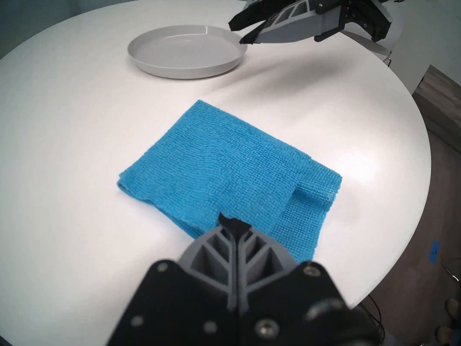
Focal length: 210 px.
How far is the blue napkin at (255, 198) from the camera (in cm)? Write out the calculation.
Real size ≈ 15.1 cm
Edges: (153, 145), (319, 232)
Apparent size = sqrt((319 - 153)^2 + (232 - 145)^2) = 187 px
Depth = focal length * real size / apparent size = 210 * 15.1 / 187 = 17.0 cm
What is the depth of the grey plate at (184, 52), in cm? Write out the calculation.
Real size ≈ 18.2 cm
Edges: (129, 54), (246, 49)
Apparent size = sqrt((246 - 129)^2 + (54 - 49)^2) = 117 px
Depth = focal length * real size / apparent size = 210 * 18.2 / 117 = 32.7 cm
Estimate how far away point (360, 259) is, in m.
0.144
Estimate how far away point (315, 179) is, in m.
0.155
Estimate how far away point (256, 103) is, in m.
0.254
